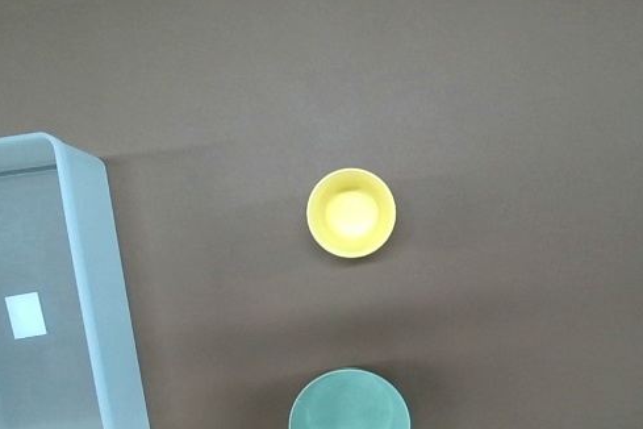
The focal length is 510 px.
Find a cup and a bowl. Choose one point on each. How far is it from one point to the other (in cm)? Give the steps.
Cup: pixel (351, 213), depth ≈ 51.9 cm
Bowl: pixel (350, 427), depth ≈ 55.4 cm
Offset across the image ≈ 22.8 cm
Depth offset = 55.4 - 51.9 = 3.5 cm
Distance = sqrt(offset across the image^2 + depth offset^2) = sqrt(22.8^2 + 3.5^2) = 23.1 cm
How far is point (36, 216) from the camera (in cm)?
52.4
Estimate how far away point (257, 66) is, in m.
0.507
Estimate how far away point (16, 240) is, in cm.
52.7
